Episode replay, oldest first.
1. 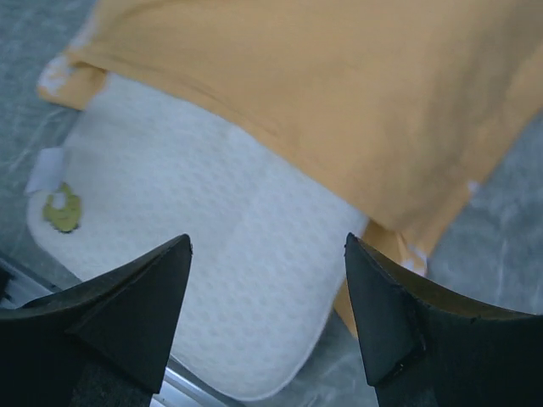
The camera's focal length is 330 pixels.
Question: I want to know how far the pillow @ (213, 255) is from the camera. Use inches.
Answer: 12.4 inches

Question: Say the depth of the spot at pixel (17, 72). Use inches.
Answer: 18.8 inches

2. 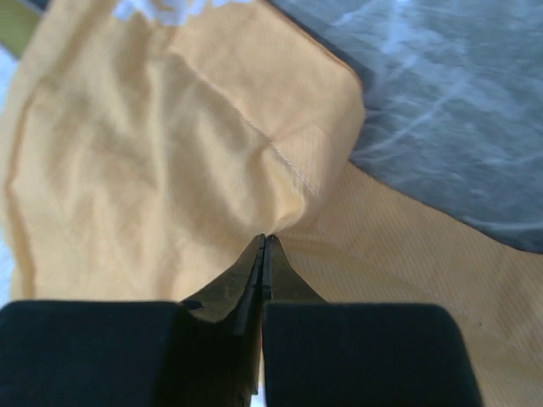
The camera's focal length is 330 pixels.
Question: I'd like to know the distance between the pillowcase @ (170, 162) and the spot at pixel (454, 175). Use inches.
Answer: 5.8 inches

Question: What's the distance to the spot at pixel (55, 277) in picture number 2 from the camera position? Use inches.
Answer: 9.1 inches

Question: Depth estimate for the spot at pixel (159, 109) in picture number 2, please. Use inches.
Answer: 7.4 inches

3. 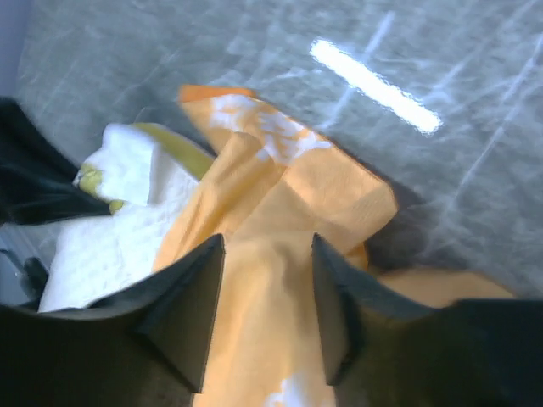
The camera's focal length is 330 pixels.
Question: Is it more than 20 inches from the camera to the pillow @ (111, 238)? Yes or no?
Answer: No

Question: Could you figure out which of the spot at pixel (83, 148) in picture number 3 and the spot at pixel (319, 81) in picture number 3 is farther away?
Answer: The spot at pixel (83, 148) in picture number 3

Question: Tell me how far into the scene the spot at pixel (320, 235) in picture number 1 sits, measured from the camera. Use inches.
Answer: 11.5 inches

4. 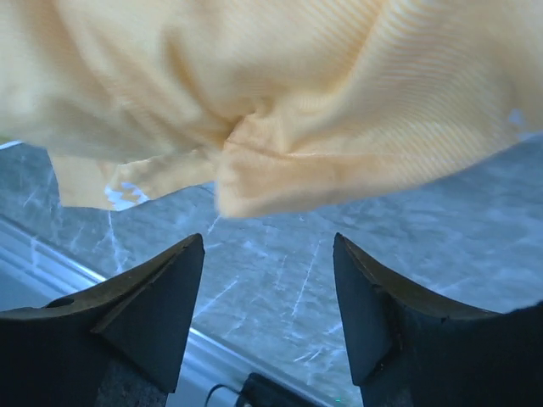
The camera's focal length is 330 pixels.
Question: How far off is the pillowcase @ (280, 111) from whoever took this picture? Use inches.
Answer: 6.5 inches

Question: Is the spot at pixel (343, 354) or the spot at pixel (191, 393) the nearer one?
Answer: The spot at pixel (343, 354)

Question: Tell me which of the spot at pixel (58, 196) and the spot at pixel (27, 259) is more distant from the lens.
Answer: The spot at pixel (27, 259)

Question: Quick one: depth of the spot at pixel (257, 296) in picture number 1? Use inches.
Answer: 12.0 inches

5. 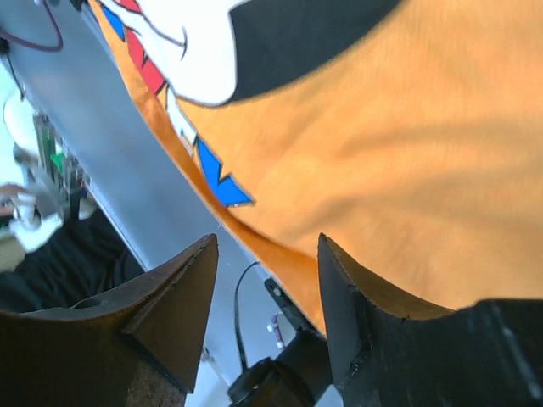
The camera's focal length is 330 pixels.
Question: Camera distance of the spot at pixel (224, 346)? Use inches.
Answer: 25.8 inches

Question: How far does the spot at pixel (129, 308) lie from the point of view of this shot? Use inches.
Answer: 2.8 inches

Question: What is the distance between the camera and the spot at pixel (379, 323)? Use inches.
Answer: 2.4 inches

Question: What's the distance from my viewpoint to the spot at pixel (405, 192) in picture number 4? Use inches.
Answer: 8.7 inches

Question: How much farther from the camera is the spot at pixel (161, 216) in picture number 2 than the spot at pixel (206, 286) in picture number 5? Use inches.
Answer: 2.2 inches

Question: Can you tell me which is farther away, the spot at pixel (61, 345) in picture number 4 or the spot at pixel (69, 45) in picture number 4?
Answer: The spot at pixel (69, 45) in picture number 4

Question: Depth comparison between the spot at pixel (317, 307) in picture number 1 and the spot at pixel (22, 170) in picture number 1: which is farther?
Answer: The spot at pixel (22, 170) in picture number 1

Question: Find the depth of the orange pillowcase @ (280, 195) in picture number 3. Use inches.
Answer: 9.3 inches

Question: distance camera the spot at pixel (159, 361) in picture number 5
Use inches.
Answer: 3.2 inches

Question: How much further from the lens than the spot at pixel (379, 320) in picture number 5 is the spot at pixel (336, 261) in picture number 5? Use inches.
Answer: 1.9 inches

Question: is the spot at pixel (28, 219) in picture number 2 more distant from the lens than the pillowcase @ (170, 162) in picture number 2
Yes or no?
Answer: Yes

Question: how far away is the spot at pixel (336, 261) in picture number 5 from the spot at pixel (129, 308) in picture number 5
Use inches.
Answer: 2.5 inches

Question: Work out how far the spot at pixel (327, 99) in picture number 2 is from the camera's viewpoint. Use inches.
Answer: 6.1 inches

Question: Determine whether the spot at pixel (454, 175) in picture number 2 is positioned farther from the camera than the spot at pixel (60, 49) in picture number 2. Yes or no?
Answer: No

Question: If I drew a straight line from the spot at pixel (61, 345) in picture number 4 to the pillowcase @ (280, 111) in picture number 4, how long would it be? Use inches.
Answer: 5.3 inches

